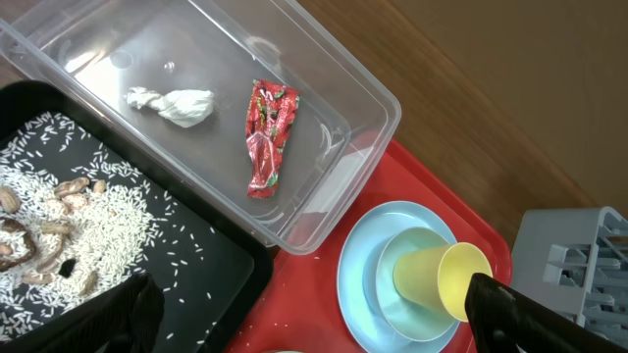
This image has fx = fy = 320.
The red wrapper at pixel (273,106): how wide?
1.6 inches
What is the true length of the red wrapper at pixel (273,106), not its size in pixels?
5.2 inches
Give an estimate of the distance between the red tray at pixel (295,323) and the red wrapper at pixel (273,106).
9.3 inches
